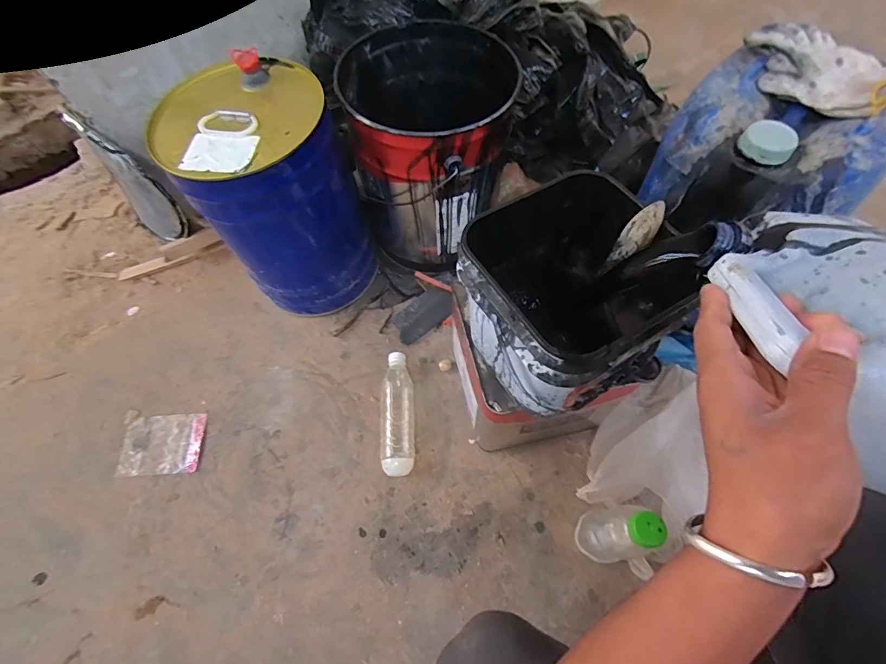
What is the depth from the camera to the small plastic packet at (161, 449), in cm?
78.5
